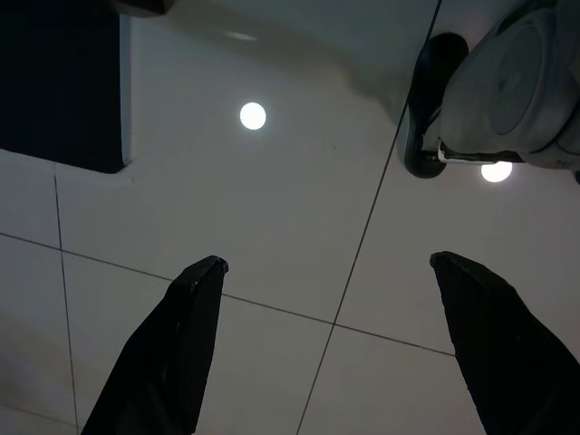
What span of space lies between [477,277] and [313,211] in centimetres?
53.3

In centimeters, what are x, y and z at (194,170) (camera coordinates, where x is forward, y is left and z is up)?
(61.8, 16.9, 7.5)

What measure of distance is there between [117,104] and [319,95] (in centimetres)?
31.0

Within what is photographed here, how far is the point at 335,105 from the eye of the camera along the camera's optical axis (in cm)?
54.7

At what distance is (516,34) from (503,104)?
3.5 cm

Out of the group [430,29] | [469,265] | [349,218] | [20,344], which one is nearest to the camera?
[469,265]

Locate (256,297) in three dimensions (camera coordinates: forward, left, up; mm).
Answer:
(711, 75, -159)

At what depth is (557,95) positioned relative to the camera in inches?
6.45

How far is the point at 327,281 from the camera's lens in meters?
0.676

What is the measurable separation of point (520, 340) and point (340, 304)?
2.104ft

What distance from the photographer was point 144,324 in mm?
76

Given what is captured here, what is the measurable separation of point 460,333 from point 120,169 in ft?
2.076

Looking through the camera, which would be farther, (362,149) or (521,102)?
(362,149)

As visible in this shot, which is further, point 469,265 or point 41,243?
point 41,243

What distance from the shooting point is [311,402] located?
2.700 ft

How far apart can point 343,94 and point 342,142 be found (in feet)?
0.233

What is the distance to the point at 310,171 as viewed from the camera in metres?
0.592

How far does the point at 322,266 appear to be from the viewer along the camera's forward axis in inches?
26.17

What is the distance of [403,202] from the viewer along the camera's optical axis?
1.956 ft

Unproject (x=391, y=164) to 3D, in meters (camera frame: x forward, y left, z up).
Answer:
(0.573, -0.151, 0.079)

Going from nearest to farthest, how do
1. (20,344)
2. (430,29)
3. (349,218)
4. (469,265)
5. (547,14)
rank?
(469,265)
(547,14)
(430,29)
(349,218)
(20,344)

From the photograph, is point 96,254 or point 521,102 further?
point 96,254

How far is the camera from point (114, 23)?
51.0 centimetres
